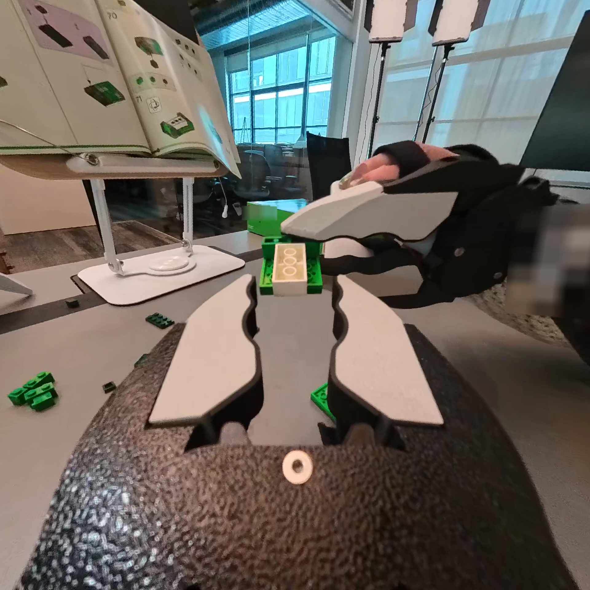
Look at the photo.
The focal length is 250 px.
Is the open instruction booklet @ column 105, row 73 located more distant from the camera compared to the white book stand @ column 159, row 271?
No
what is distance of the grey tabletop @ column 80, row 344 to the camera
Approximately 25.2 cm.
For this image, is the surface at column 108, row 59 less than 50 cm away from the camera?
Yes
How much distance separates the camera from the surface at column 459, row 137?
340.9 cm from the camera.
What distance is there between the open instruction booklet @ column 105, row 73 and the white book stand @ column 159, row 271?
Looks like 24.2 cm.
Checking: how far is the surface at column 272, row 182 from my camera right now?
It's about 366.0 cm away.
